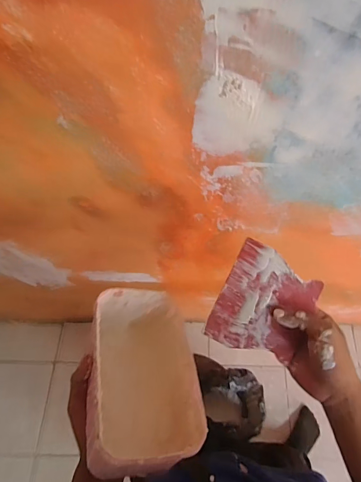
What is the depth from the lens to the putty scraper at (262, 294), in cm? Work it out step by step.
Opposite edges: (272, 248), (226, 347)
True span across the line of sight: about 12.8 cm
Span in pixels = sqrt((272 - 226)^2 + (347 - 248)^2) = 109 px
Focal length: about 340 px
Depth = focal length * true span / span in pixels = 340 * 12.8 / 109 = 39.9 cm
